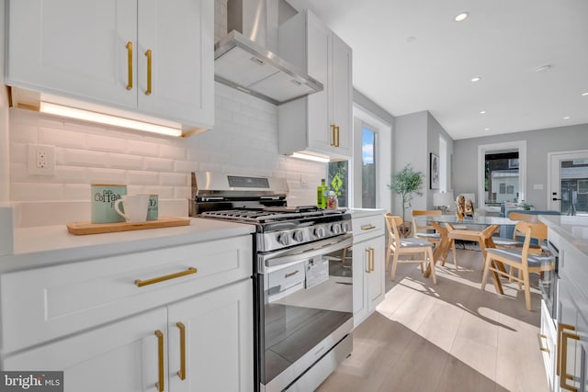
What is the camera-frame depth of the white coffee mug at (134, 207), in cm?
108.0
